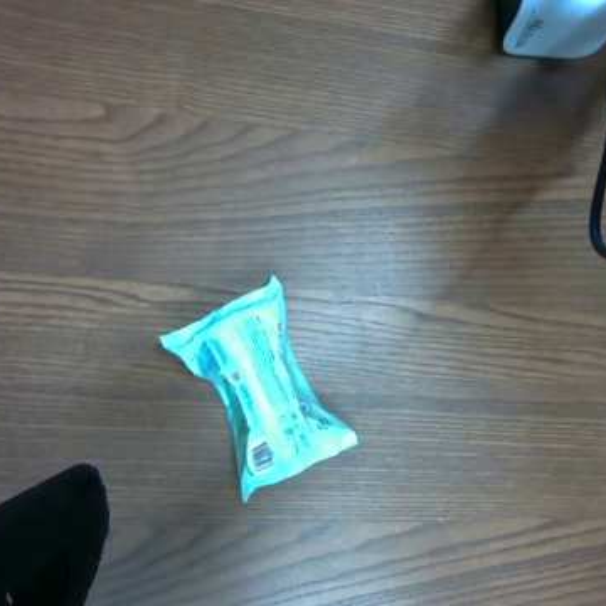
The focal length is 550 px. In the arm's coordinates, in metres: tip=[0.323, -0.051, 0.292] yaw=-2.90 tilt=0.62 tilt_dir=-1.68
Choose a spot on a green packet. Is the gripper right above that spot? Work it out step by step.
Green packet: pixel (234, 347)
Where the gripper would land: (283, 403)
Offset right in the picture: about -0.031 m
Offset up in the picture: about 0.036 m
Picture right, in the arm's axes = (cos(yaw), sin(yaw)) = (cos(-2.90), sin(-2.90)) = (-0.971, -0.239)
Picture up, in the arm's axes = (-sin(yaw), cos(yaw)) = (0.239, -0.971)
Move = offset right * picture right + offset up * picture up = -0.031 * (-0.971, -0.239) + 0.036 * (0.239, -0.971) = (0.039, -0.028) m
Target = tip + move = (0.323, -0.051) + (0.039, -0.028) = (0.362, -0.079) m
Length of the move = sqrt(0.039^2 + (-0.028)^2) = 0.048 m
Lined up (within 0.02 m)? 0.048 >= 0.02, so no
